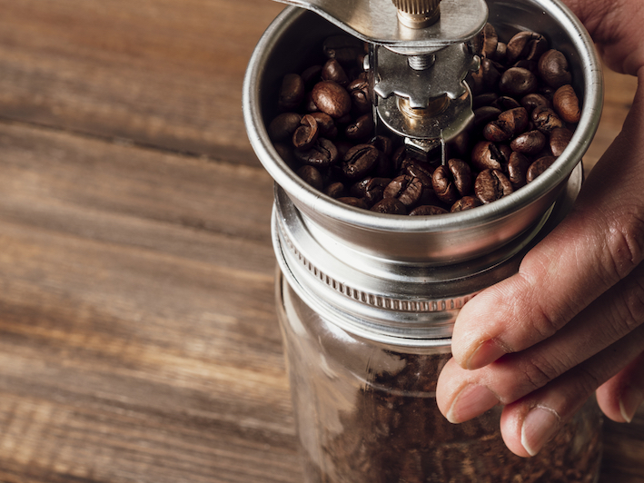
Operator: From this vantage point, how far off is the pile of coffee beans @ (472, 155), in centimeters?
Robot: 33.9 centimeters
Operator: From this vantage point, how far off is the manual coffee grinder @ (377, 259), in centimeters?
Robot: 34.2 centimeters
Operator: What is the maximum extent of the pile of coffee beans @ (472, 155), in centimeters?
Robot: 6.4 centimeters
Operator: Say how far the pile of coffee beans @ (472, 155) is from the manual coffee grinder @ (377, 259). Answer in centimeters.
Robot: 3.0 centimeters
